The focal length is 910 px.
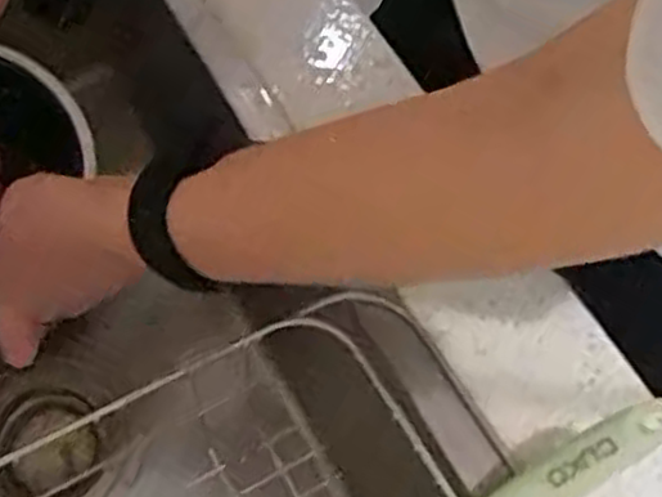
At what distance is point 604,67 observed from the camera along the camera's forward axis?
0.256m

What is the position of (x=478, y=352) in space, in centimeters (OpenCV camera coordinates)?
(6.8, 4.9, 45.8)

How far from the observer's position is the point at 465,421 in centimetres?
43.6

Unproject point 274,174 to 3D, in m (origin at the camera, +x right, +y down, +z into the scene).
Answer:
(-0.022, -0.027, 0.331)

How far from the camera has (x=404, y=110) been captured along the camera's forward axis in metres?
0.309

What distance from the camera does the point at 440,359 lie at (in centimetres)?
45.2

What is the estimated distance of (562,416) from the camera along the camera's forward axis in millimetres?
450

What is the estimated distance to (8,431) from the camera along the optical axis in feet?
2.007

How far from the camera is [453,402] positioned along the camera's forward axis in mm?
440

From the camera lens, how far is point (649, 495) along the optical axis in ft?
1.425

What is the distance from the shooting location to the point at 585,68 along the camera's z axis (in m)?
0.260
